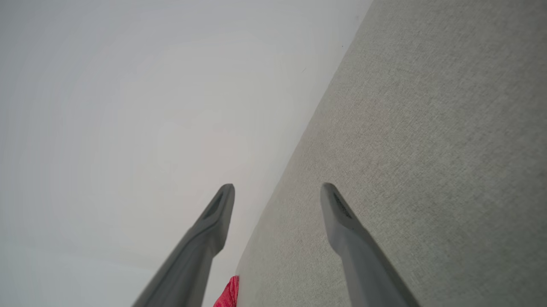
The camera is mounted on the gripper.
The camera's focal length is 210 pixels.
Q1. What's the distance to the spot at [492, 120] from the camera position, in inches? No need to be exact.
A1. Approximately 5 in.

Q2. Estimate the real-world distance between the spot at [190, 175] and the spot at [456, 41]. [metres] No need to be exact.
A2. Approximately 0.69 m.

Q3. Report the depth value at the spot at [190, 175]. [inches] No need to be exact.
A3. Approximately 27 in.

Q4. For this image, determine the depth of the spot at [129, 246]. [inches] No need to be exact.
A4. Approximately 34 in.

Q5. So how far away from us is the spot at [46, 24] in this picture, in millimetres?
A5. Approximately 454 mm.

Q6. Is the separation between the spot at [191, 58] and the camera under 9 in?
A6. No.

